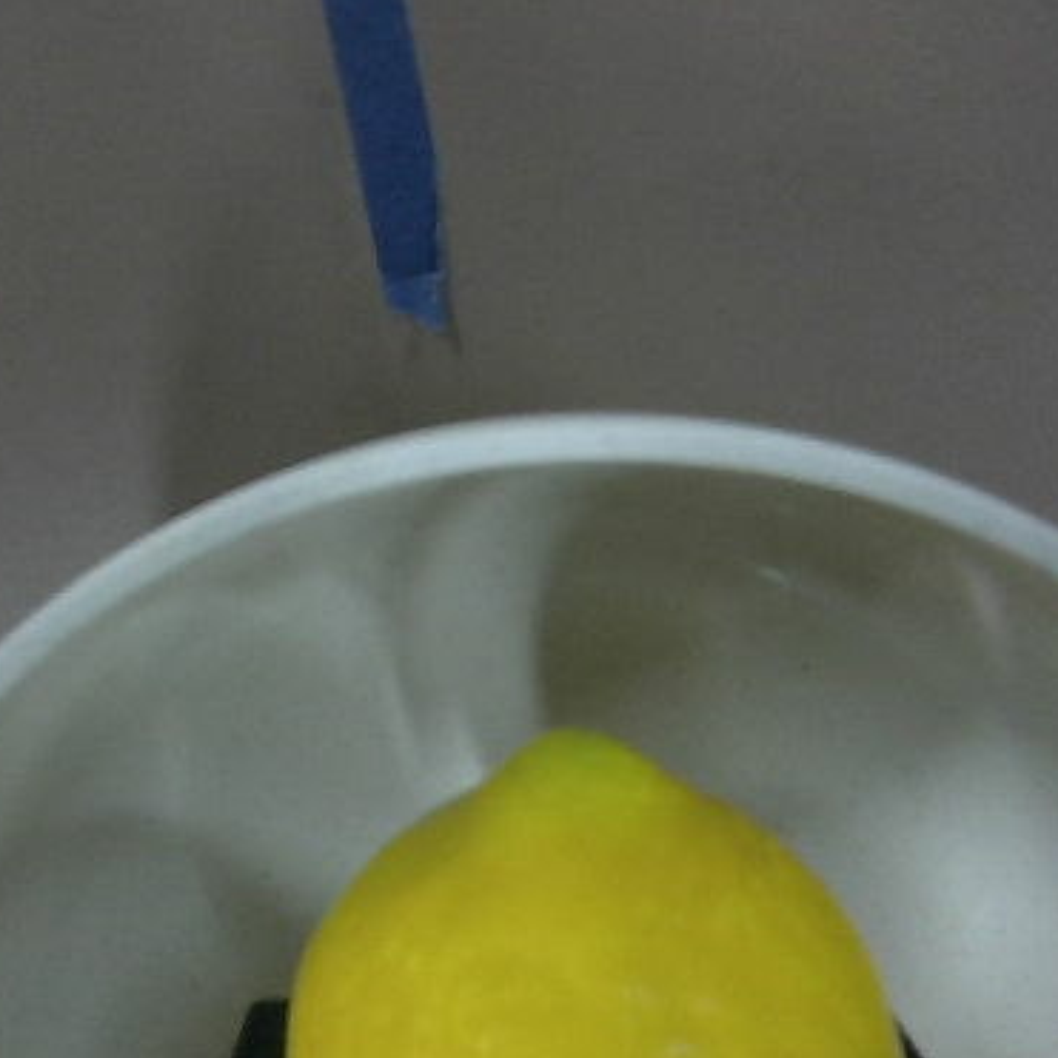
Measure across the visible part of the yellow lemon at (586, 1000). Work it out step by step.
Actual size ≈ 5.7 cm
Edge pixels: (295, 1000), (882, 1000)
Apparent size = 882 - 295 = 587 px
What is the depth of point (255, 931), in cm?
19.0
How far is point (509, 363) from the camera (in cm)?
17.4
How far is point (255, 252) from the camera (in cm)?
17.1
